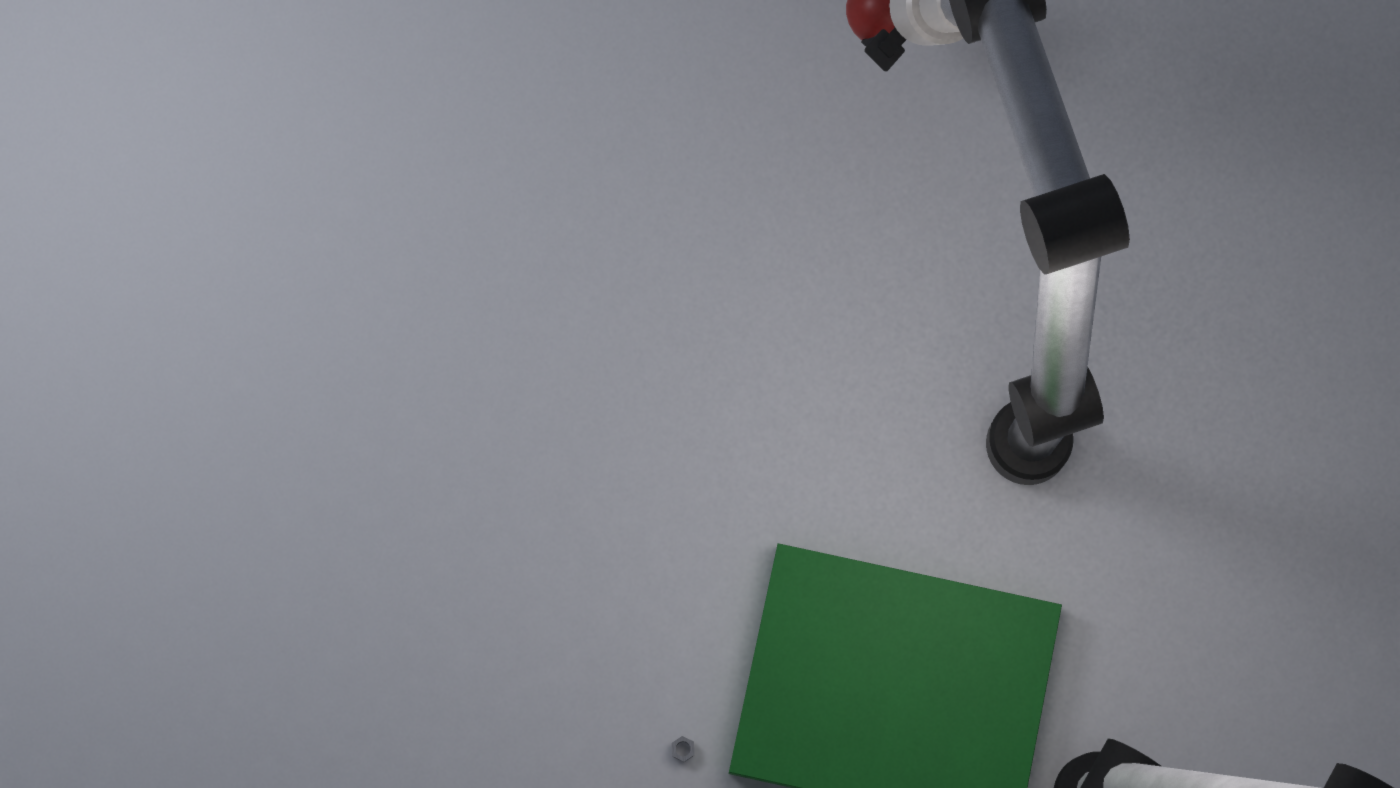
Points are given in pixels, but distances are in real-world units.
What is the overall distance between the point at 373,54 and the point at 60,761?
689mm

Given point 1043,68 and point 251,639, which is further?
point 251,639

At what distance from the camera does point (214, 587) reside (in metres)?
2.196

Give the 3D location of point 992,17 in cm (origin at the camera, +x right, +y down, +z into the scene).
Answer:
(22.0, -28.4, 189.2)

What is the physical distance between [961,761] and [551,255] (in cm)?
57.7

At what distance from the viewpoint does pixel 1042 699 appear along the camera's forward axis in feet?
7.061

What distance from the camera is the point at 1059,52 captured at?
90.46 inches

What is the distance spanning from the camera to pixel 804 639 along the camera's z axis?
2163 millimetres

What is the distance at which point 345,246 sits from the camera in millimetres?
2260

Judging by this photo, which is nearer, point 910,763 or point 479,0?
point 910,763

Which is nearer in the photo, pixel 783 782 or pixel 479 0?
pixel 783 782

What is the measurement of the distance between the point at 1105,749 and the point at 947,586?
220 millimetres

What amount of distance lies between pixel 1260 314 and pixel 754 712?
579mm

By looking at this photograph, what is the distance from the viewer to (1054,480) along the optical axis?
87.24 inches

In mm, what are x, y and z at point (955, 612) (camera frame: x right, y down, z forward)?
(221, 189, 2167)

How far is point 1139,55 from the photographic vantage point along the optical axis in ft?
7.536

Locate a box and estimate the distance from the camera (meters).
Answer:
(892,679), 2.156 meters

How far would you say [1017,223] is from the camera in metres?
2.264
